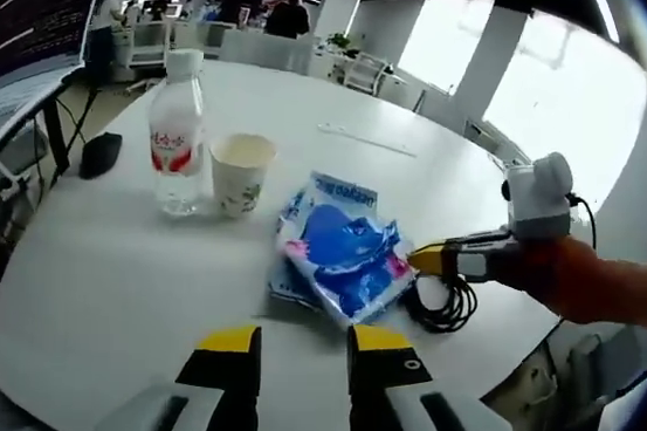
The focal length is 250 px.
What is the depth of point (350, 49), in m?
3.01
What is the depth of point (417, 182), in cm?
50.2
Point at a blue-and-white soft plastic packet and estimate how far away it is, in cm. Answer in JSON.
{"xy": [342, 247], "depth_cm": 25.6}
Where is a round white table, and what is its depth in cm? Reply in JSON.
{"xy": [97, 280], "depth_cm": 16.7}
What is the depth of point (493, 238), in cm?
19.8
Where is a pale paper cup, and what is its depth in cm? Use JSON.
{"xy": [240, 172], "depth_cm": 22.2}
